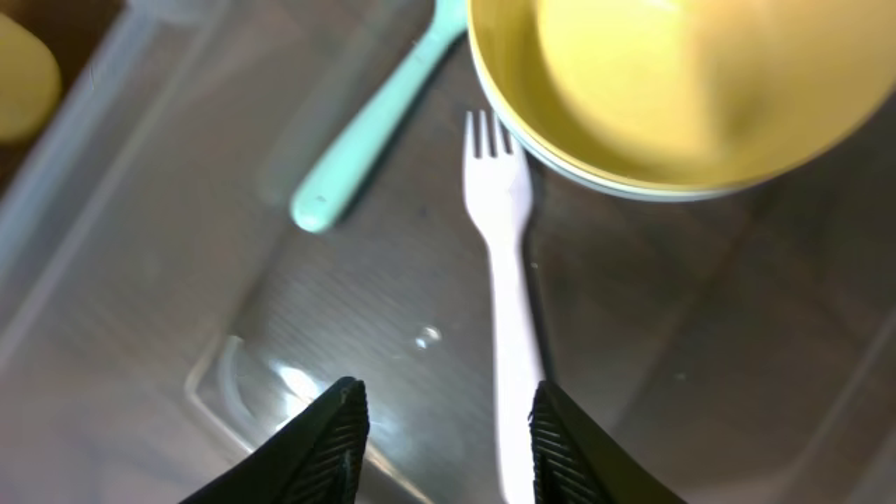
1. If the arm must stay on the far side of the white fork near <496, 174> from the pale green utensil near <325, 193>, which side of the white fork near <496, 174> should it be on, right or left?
right
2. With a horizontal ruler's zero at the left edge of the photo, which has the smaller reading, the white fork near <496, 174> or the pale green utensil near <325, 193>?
the pale green utensil
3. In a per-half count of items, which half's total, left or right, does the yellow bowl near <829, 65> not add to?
left
